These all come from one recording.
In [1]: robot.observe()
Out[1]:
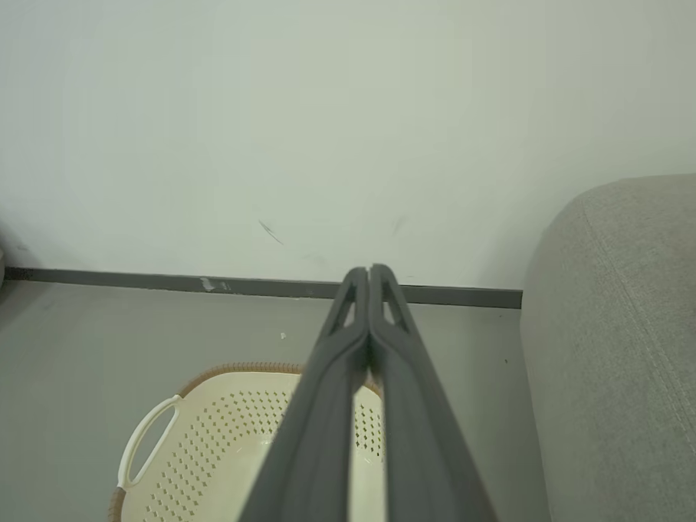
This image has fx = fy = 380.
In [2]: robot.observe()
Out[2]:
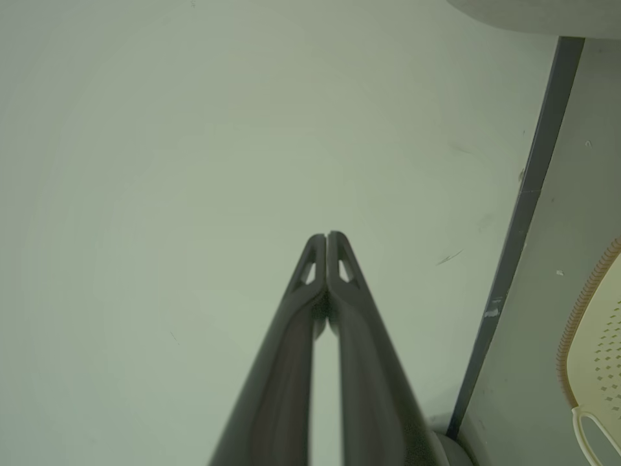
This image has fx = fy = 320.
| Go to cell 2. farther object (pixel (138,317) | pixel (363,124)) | pixel (138,317) |
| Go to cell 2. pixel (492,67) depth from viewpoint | 47.9cm |
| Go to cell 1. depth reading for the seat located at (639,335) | 25.5cm |
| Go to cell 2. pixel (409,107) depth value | 50.0cm |
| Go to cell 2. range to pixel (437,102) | 50.0cm |
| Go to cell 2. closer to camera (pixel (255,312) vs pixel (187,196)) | pixel (187,196) |
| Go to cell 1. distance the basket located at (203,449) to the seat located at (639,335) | 50.6cm |
